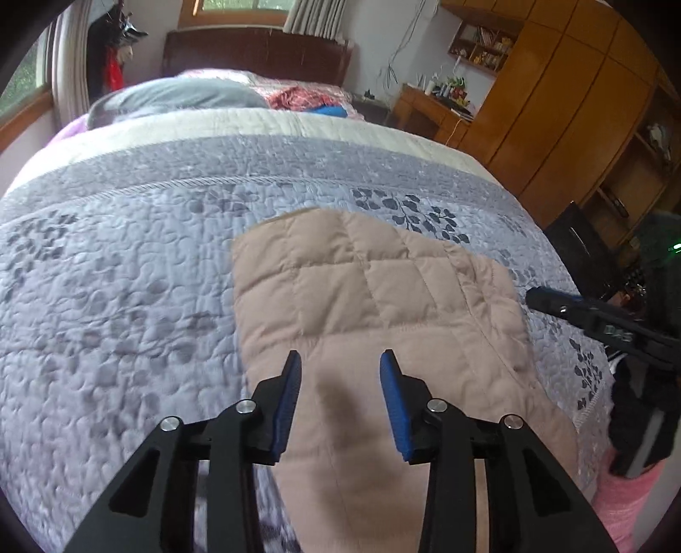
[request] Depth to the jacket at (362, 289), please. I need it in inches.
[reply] 7.0 inches or so.
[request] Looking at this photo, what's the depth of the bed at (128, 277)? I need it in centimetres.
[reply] Somewhere near 19.7 centimetres.
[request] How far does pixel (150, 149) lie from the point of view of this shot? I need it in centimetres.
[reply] Around 30.7 centimetres.
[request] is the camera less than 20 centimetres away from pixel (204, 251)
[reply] Nope
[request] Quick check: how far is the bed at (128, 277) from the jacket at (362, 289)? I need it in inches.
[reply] Estimated: 8.9 inches.
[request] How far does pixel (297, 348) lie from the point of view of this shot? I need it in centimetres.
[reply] About 15.4 centimetres.
